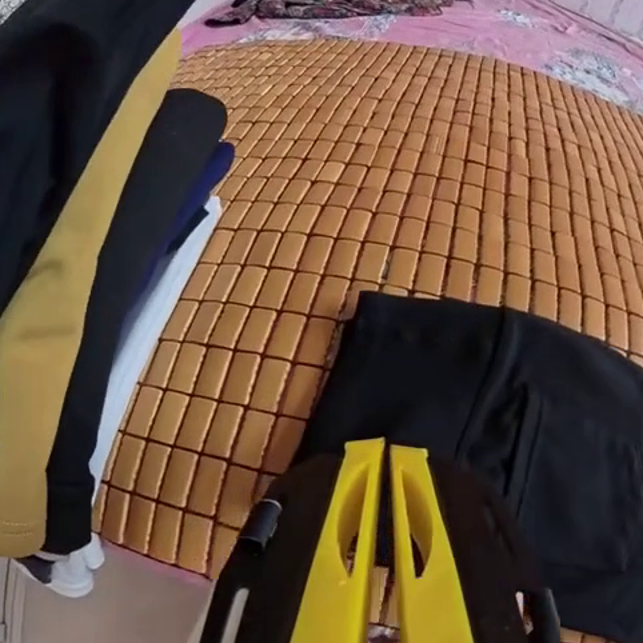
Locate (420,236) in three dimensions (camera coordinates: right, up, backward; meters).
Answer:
(0.091, 0.084, -0.357)

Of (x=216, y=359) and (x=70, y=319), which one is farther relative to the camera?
(x=216, y=359)

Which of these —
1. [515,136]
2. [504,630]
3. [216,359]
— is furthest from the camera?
[515,136]

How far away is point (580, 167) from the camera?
426 millimetres

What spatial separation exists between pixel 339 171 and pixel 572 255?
27.0cm

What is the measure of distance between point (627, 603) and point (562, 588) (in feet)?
0.213

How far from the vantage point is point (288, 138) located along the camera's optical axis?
0.489 meters

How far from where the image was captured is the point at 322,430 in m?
0.256

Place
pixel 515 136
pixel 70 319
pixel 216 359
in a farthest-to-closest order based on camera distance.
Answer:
pixel 515 136
pixel 216 359
pixel 70 319

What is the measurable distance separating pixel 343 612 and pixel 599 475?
0.858ft

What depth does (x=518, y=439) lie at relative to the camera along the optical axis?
23.0 cm

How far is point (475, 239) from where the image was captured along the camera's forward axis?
0.353 m

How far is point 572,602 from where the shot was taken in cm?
17.1

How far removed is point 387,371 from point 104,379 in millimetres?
194

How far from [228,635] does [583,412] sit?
0.283 metres

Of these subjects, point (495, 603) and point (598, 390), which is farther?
point (598, 390)

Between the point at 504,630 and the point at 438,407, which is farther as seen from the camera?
the point at 438,407

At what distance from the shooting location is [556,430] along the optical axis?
0.230 m

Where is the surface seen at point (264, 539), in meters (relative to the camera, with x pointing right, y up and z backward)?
(-0.015, -0.048, -0.075)

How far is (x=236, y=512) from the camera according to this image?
24.5 cm

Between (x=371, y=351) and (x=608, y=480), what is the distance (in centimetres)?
21.0

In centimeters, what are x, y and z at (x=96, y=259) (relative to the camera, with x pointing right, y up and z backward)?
(-13.1, 4.4, -20.7)

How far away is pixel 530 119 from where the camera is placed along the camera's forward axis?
1.628 ft
